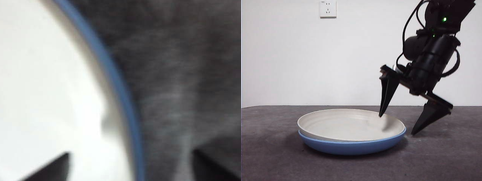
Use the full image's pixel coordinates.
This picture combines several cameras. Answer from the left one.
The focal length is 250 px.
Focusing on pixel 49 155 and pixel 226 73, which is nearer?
pixel 226 73

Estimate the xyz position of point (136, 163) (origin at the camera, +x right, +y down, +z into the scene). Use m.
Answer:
(0.008, 0.035, 0.118)

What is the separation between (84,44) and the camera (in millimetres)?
119

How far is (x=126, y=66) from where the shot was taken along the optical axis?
0.125 m

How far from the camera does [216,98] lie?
107 mm

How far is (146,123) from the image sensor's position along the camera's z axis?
0.425 feet

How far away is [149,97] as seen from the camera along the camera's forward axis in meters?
0.124

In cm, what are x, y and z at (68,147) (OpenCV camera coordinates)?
(-3.1, 3.4, 14.9)

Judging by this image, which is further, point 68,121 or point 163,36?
point 68,121

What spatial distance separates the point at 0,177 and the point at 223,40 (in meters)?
0.196

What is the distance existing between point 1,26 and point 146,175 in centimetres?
11.9

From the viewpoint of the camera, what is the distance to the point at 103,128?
0.425 ft

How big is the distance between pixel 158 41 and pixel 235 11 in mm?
33

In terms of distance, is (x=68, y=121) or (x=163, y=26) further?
(x=68, y=121)

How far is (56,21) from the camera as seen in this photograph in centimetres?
12.3

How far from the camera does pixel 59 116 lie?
14.4 centimetres

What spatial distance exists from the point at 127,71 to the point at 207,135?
0.050 metres
